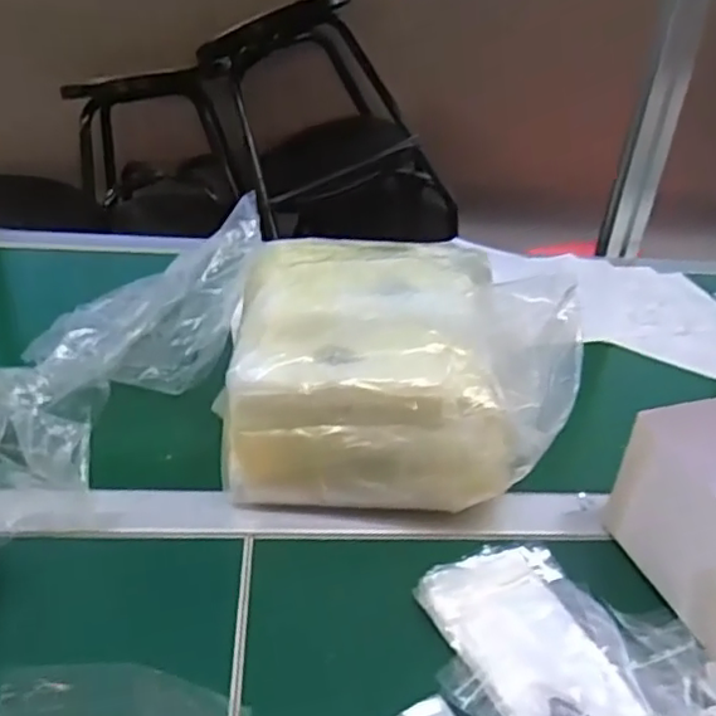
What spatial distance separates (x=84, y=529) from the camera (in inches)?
19.16

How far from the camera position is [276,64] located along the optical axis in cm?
153.6

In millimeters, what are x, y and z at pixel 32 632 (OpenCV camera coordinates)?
(-214, 180, 479)

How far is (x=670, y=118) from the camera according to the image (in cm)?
84.6

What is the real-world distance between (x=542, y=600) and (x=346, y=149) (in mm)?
1330

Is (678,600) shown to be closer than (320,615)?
Yes

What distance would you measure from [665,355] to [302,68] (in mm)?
1086

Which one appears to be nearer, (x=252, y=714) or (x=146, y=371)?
(x=252, y=714)

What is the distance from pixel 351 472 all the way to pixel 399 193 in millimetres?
1207

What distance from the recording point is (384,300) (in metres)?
0.509

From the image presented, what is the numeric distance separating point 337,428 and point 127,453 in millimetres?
217

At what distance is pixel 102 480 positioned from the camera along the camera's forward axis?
59.3 cm

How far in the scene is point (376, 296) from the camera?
51.4cm

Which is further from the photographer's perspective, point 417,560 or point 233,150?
point 233,150

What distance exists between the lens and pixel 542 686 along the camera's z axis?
38.7 centimetres

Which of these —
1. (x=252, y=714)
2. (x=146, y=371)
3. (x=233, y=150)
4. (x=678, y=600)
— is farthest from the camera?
(x=233, y=150)

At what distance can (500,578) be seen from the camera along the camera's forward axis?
0.448 m

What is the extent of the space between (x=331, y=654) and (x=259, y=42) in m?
1.175

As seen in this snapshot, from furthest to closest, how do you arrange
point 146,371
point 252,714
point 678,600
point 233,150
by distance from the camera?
1. point 233,150
2. point 146,371
3. point 252,714
4. point 678,600

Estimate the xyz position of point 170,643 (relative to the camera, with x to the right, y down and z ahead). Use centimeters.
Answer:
(-14.0, 21.3, 54.4)

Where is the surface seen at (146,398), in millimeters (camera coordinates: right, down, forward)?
(-174, 33, 605)

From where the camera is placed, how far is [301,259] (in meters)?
0.581

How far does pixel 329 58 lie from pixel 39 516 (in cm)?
127.5
